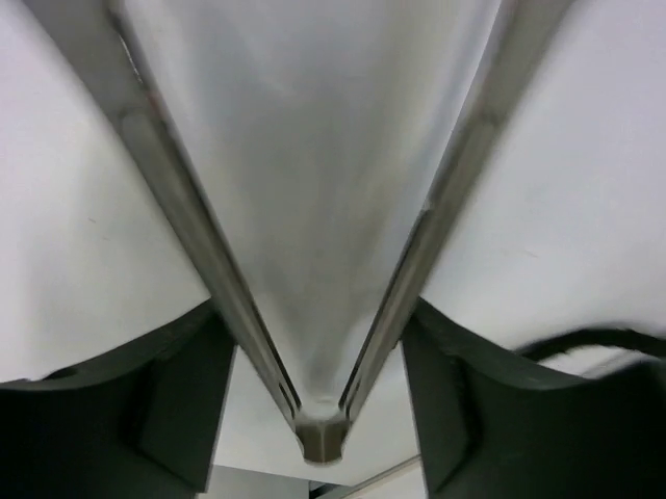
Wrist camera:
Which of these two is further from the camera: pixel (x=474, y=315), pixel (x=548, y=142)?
Pixel (x=474, y=315).
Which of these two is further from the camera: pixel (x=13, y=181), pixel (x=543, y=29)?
Pixel (x=13, y=181).
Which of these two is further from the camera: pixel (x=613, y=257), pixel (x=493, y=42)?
Pixel (x=613, y=257).
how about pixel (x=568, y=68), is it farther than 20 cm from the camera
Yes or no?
No.
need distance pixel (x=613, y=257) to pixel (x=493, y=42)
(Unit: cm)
9.5 cm.
